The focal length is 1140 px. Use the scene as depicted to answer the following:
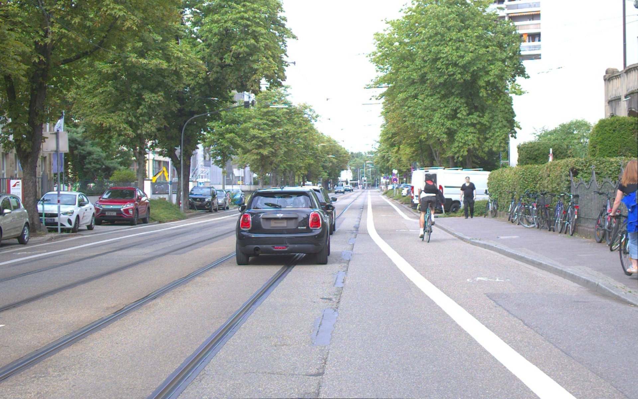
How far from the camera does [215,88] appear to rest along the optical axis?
6417cm

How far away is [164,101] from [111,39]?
17732 mm

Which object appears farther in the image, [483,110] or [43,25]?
[483,110]

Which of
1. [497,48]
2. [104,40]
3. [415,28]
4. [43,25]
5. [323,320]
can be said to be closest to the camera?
[323,320]

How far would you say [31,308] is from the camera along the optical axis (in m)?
14.0

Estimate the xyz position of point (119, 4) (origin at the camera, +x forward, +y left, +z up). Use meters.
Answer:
(32.95, 5.72, 5.49)

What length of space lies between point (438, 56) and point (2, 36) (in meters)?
37.6

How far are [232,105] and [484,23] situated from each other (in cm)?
1760

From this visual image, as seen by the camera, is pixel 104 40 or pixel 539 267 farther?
pixel 104 40

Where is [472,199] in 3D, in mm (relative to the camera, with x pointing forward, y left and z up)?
(47765, -6512, -156)

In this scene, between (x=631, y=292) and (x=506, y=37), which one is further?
(x=506, y=37)

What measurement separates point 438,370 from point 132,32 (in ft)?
89.9

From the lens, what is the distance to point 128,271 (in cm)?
1983

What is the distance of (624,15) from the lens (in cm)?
5502

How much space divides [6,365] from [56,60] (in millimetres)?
26095

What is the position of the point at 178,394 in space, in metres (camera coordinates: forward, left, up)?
(8.29, 1.01, -1.44)

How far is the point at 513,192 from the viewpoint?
44.1 meters

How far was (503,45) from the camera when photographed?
6553cm

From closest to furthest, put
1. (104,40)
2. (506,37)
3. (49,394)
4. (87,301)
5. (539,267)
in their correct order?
(49,394) < (87,301) < (539,267) < (104,40) < (506,37)

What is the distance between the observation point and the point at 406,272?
1908cm

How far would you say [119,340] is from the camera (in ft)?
36.1

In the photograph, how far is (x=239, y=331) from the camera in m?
11.5

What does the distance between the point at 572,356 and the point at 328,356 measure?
216 centimetres
